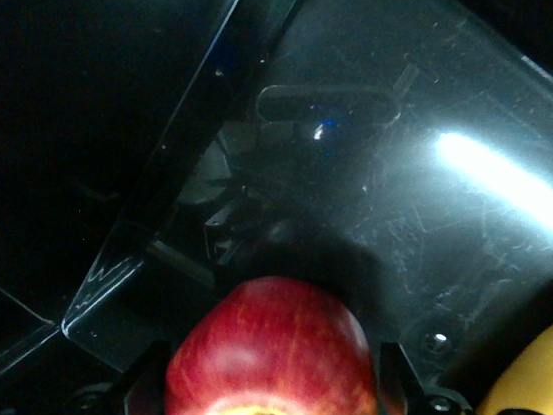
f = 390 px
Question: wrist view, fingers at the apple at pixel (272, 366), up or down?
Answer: up

